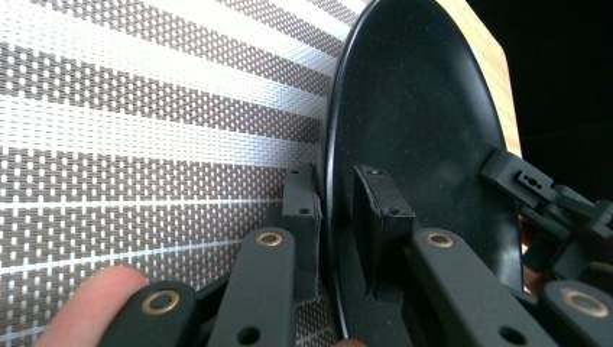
<question>How much distance separates the camera from the surface at (164,232)?
[A] 4.0 centimetres
[B] 8.5 centimetres</question>
<answer>B</answer>
<question>Hey, which is nearer the camera, the surface at (288,153) or the surface at (435,240)?
[A] the surface at (435,240)
[B] the surface at (288,153)</question>
<answer>A</answer>
<question>What's the camera's distance to the mat at (143,145)?
[A] 8.4 centimetres
[B] 13.7 centimetres</question>
<answer>A</answer>
<question>Find the depth of the surface at (174,71).
[A] 17.7 centimetres
[B] 9.3 centimetres
[C] 4.9 centimetres
[D] 2.5 centimetres</question>
<answer>B</answer>
